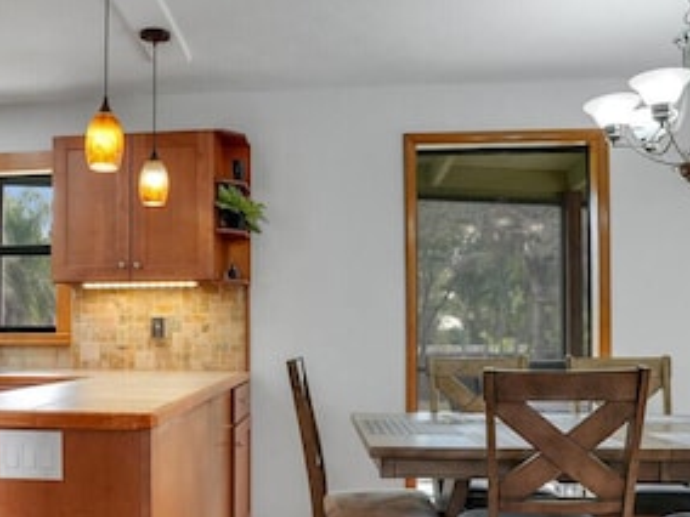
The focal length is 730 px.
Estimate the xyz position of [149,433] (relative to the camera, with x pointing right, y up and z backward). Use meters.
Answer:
(-0.48, -0.43, -1.71)

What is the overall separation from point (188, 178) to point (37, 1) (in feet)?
3.76

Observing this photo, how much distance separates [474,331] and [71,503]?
9.47 feet

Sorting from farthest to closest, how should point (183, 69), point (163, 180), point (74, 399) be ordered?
point (183, 69) → point (163, 180) → point (74, 399)

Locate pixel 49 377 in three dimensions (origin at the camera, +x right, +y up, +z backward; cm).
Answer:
(-146, -59, -337)

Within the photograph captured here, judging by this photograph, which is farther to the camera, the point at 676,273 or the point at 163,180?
the point at 676,273

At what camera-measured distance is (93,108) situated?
4028mm

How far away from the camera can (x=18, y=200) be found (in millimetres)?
4123

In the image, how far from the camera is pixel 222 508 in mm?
2900

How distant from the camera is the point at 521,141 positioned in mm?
4071

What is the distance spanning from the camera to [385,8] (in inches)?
122

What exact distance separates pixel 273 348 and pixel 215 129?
1202 mm

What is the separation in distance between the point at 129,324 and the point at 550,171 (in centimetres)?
258

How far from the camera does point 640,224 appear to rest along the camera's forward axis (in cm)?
403

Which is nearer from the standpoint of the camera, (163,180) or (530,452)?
(530,452)

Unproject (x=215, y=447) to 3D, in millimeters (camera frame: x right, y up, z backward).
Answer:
(-513, -742, -2745)

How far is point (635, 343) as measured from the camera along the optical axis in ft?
13.0

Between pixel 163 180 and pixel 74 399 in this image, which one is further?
pixel 163 180

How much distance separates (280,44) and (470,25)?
32.4 inches

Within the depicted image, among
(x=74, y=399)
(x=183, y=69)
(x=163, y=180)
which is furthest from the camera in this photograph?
(x=183, y=69)

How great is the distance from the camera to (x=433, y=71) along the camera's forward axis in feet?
12.7

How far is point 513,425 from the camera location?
2.20 meters

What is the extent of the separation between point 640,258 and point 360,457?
175 centimetres
